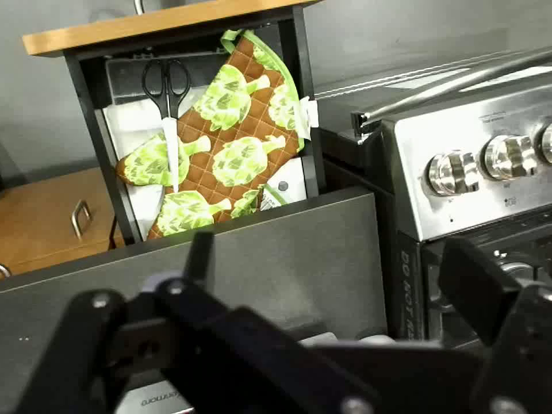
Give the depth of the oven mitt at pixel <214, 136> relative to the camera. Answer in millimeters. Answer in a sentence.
The scene depth at the oven mitt at pixel <214, 136> is 515 mm.
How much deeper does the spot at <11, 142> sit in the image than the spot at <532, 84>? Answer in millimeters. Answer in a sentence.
The offset in depth of the spot at <11, 142> relative to the spot at <532, 84> is 705 mm.
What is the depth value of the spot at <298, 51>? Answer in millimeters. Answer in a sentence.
The spot at <298, 51> has a depth from the camera of 508 mm.
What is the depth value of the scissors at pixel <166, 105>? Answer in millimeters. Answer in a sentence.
In this image, the depth of the scissors at pixel <166, 105> is roughly 505 mm.
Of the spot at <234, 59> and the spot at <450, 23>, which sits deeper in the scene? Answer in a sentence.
Of the two, the spot at <234, 59> and the spot at <450, 23>, the farther is the spot at <450, 23>.
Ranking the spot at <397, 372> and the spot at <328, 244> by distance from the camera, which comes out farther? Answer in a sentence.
Seen from the camera, of the spot at <397, 372> and the spot at <328, 244> the further one is the spot at <328, 244>.
